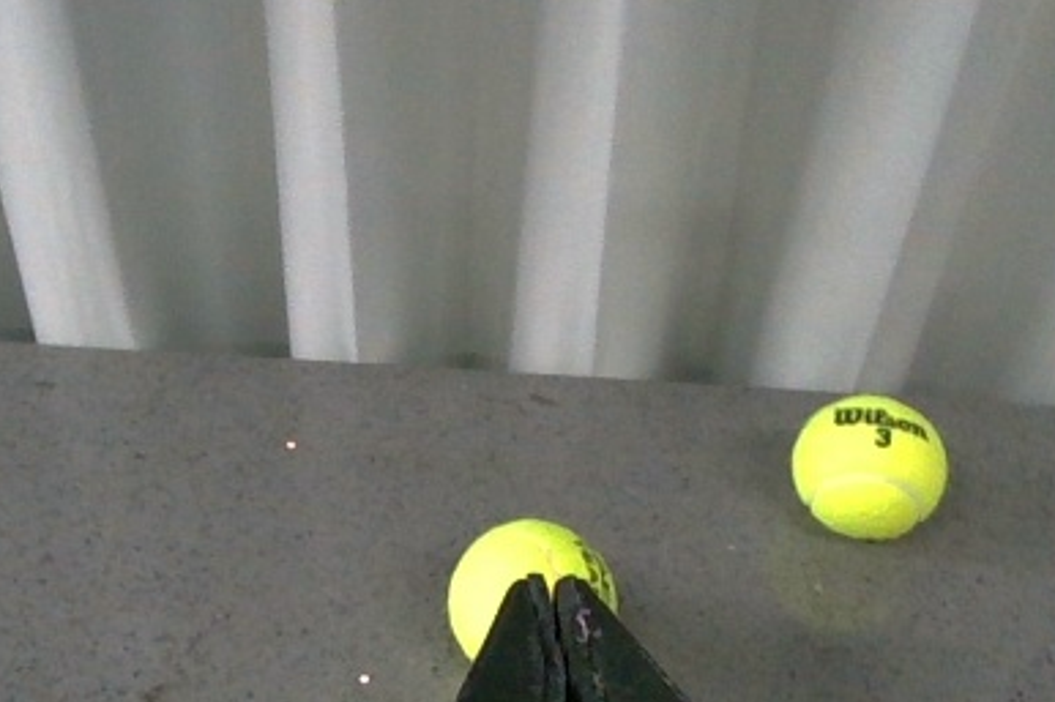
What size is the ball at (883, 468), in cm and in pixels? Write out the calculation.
True span ≈ 6.9 cm
Edges: (793, 468), (947, 468)
Apparent span = 947 - 793 = 154 px
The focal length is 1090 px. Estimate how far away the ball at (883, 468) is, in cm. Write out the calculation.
Depth = focal length * true span / apparent span = 1090 * 6.9 / 154 = 48.8 cm
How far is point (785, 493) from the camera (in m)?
0.567
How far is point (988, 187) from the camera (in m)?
0.575
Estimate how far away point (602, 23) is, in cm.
52.2
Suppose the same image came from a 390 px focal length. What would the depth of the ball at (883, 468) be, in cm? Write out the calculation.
Depth = focal length * true span / apparent span = 390 * 6.9 / 154 = 17.5 cm
